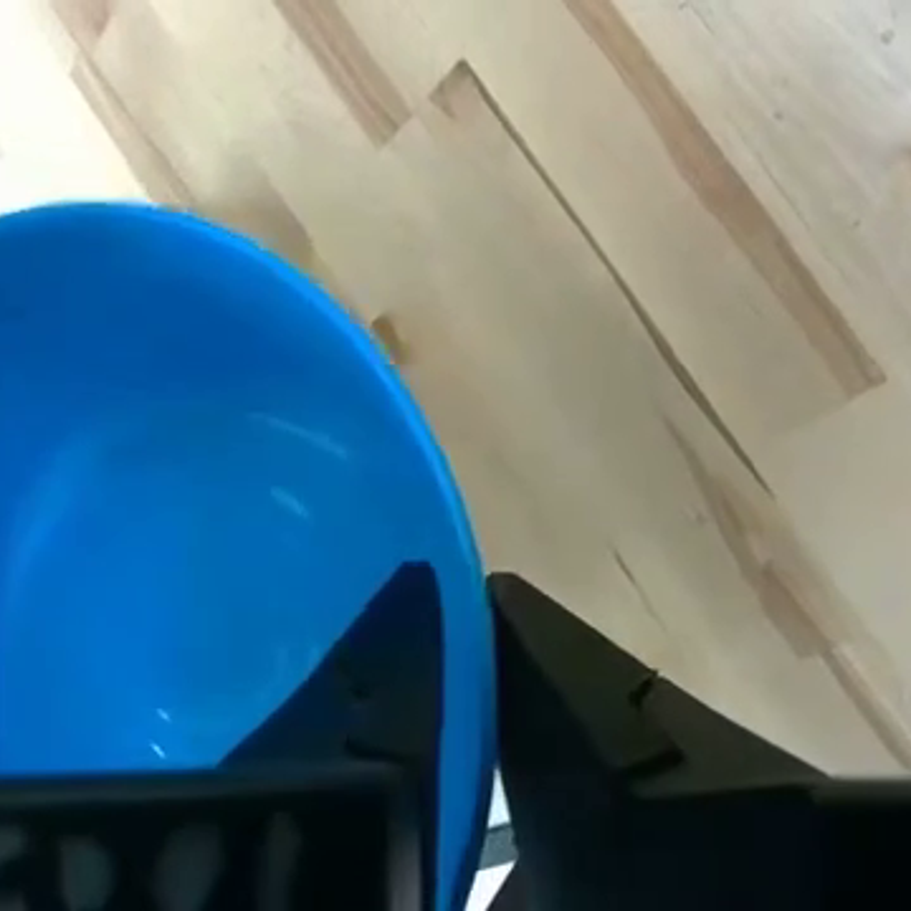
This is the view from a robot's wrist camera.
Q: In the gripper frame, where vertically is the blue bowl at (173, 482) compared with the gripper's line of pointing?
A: It's 0.3 centimetres up.
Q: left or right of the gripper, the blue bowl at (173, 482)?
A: That's left.
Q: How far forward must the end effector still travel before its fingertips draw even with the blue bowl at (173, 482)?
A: 3.8 centimetres ahead.
